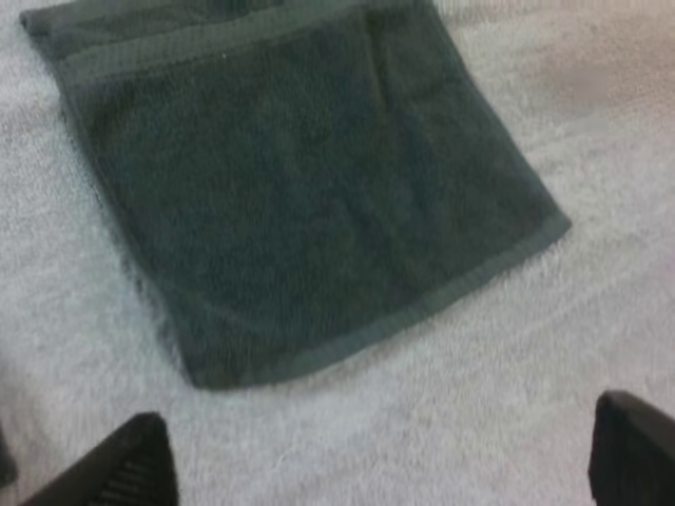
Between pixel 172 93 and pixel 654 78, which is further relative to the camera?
pixel 654 78

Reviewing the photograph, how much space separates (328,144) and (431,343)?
0.392 feet

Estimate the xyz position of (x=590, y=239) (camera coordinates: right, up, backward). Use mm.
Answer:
(145, 15, -392)

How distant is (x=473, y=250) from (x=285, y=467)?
15.2 cm

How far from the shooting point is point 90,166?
0.308 meters

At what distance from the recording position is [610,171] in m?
0.412

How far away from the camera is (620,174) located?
41.4cm

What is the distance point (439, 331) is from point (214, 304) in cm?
11.7

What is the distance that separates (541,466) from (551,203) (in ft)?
0.493

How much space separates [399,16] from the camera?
376mm

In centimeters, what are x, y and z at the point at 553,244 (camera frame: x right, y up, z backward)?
(11.8, 1.2, -37.7)

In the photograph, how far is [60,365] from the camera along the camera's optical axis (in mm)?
279

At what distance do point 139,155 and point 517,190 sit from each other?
0.688 ft

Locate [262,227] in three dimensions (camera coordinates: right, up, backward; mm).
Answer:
(-45, 19, -326)

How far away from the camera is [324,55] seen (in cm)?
35.6

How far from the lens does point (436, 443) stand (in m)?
0.315

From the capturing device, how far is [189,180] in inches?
12.61

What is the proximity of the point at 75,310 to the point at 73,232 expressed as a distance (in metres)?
0.036

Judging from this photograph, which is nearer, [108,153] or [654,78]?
[108,153]

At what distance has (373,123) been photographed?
1.170 feet
